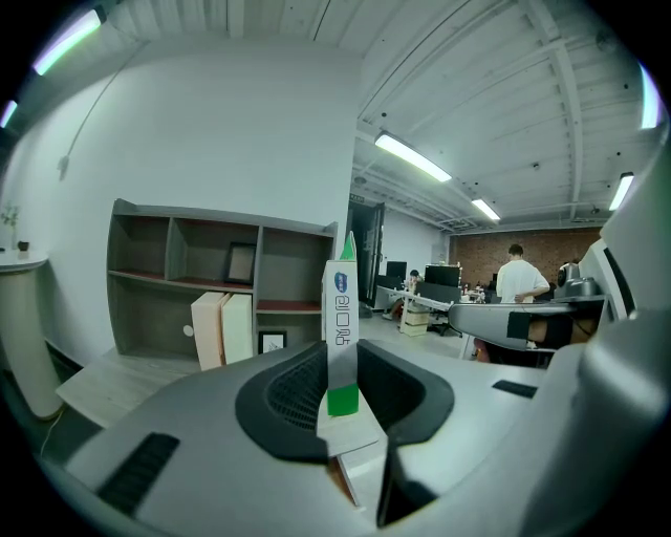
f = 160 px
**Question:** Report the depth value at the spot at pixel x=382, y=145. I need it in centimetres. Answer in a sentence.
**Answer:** The depth of the spot at pixel x=382, y=145 is 137.3cm.

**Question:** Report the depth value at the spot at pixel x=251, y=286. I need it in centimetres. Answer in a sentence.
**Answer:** The depth of the spot at pixel x=251, y=286 is 51.4cm.

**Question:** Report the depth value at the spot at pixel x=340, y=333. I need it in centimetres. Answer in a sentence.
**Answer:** The depth of the spot at pixel x=340, y=333 is 10.5cm.

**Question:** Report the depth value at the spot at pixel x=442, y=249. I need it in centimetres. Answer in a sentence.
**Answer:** The depth of the spot at pixel x=442, y=249 is 456.9cm.

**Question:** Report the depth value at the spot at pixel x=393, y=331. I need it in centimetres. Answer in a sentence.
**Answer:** The depth of the spot at pixel x=393, y=331 is 275.1cm.

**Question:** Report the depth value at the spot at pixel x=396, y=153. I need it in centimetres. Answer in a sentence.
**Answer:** The depth of the spot at pixel x=396, y=153 is 145.1cm.

